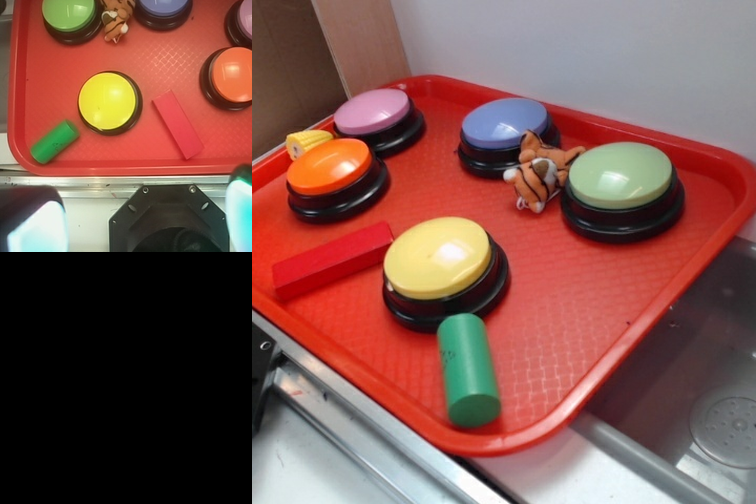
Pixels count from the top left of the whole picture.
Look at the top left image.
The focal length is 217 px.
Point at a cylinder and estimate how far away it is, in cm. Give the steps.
Position in the image: (53, 141)
Endpoints: (34, 158), (73, 126)
Apparent span = √((73 - 34)² + (158 - 126)²) = 50 px
Actual span ≈ 6.6 cm
Distance from the camera = focal length · actual span / apparent span = 217 · 6.6 / 50 = 28.6 cm
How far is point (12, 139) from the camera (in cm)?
28.6
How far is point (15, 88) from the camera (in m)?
0.293
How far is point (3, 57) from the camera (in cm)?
31.1
